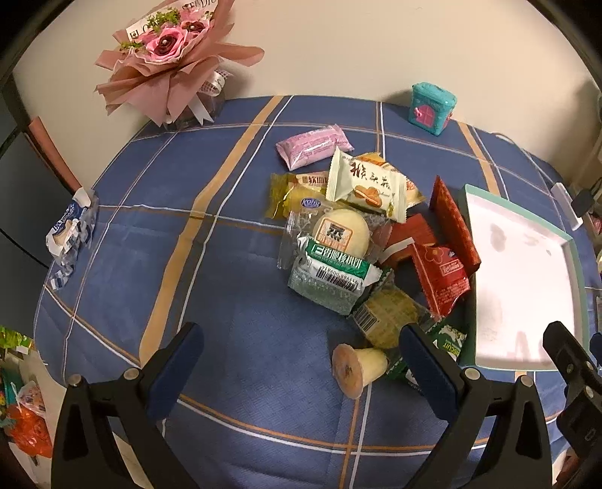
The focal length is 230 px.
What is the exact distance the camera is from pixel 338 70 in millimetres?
376

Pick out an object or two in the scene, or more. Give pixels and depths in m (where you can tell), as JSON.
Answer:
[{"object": "bouquet", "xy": [169, 53]}, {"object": "pink packet", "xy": [314, 147], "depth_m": 0.296}]

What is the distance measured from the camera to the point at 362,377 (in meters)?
0.15

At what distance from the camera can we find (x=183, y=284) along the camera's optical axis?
0.24 m

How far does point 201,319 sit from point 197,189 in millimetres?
199

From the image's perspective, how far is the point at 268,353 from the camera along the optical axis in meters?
0.20

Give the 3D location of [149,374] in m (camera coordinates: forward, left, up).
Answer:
(0.061, 0.052, -0.040)

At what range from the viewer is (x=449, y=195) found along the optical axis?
0.21 meters

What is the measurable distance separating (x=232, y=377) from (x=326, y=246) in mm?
152

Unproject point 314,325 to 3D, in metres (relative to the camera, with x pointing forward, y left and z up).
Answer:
(0.213, -0.014, -0.064)

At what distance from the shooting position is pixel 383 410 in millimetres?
168

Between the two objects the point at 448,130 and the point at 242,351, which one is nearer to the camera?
the point at 242,351

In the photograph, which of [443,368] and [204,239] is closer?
[443,368]

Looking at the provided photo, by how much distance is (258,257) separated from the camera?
252 millimetres

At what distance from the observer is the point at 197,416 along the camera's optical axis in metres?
0.17

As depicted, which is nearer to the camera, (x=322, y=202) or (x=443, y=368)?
(x=443, y=368)

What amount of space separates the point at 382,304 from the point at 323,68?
1.629 feet

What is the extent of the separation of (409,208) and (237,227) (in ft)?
0.72
